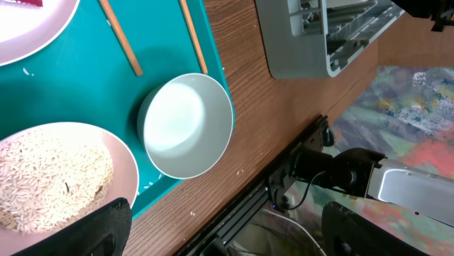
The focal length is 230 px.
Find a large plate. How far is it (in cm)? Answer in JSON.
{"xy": [32, 25], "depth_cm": 18.4}
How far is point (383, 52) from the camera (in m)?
0.74
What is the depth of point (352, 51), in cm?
40.2
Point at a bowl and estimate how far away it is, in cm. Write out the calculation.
Pixel: (185, 119)
Edge pixels: (145, 148), (231, 103)
Apparent size = sqrt((231 - 145)^2 + (148 - 103)^2) = 97 px
Physical size ≈ 11.6 cm
Depth = focal length * physical size / apparent size = 230 * 11.6 / 97 = 27.5 cm
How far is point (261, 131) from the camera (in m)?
0.43
